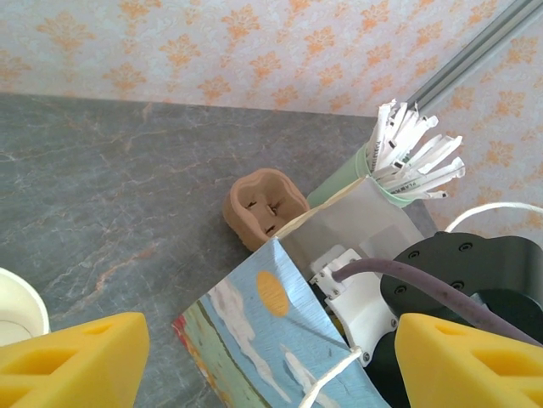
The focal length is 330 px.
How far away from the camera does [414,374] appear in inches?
3.28

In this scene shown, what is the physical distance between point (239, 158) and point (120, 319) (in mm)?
490

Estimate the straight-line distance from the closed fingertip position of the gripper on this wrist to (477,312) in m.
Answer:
0.077

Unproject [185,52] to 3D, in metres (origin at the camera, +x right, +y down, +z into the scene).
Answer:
(-0.119, -0.221, 0.481)

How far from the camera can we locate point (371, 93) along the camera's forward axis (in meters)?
0.720

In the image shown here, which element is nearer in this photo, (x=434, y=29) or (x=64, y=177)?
(x=64, y=177)

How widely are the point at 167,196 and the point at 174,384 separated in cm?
23.8

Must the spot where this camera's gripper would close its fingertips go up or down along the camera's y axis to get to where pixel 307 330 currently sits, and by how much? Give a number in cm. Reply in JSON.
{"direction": "down", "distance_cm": 3.9}

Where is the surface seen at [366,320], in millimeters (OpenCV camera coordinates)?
(64, 75, 214)

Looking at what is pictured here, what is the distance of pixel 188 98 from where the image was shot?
56.2 centimetres

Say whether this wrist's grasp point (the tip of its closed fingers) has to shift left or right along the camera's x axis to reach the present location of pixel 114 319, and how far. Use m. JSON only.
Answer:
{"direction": "left", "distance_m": 0.040}

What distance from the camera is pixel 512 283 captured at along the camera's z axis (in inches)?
5.17

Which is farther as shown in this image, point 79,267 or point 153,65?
point 153,65

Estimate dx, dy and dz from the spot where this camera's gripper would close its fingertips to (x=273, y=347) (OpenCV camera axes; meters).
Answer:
(0.003, 0.063, 0.135)

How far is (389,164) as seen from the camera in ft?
1.396

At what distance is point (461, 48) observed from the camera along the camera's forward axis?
0.672 meters

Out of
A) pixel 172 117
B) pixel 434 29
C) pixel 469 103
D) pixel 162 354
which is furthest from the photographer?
pixel 469 103

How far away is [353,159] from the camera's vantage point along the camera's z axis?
1.583 feet

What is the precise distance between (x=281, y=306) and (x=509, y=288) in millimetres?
118

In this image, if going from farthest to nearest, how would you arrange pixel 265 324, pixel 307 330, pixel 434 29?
pixel 434 29 → pixel 265 324 → pixel 307 330

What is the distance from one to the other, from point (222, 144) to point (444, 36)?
1.530 feet

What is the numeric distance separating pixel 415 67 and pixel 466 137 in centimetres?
18.5

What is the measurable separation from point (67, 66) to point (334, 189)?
409mm

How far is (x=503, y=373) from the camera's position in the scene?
7.1 centimetres

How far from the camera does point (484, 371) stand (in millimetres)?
61

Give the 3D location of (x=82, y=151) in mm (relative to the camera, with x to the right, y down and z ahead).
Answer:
(-249, -71, 446)

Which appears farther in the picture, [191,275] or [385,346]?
[191,275]
